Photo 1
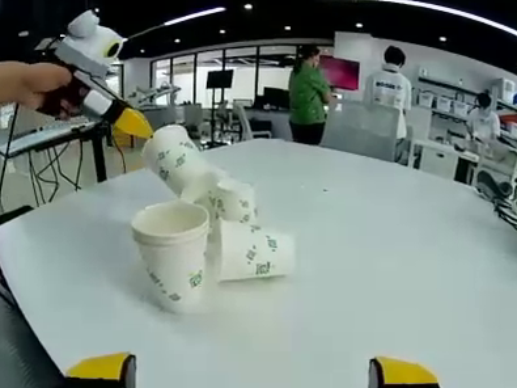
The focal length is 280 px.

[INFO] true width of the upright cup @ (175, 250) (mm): 58
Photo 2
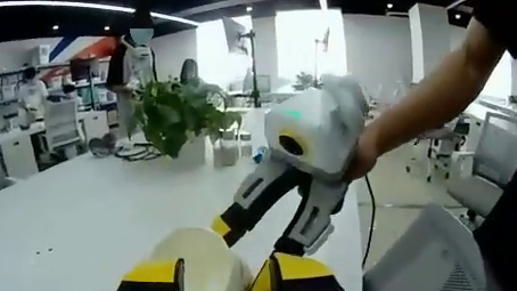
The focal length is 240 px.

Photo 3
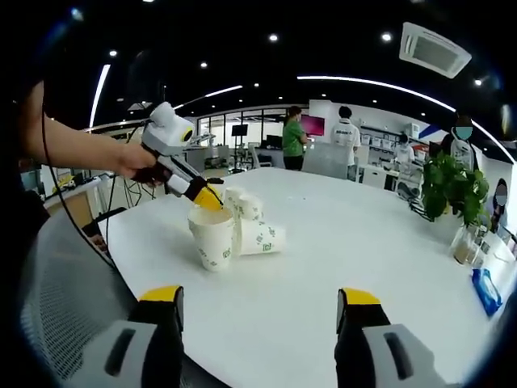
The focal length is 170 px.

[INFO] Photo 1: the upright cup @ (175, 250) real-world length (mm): 111
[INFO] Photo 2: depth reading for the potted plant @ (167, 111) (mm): 739
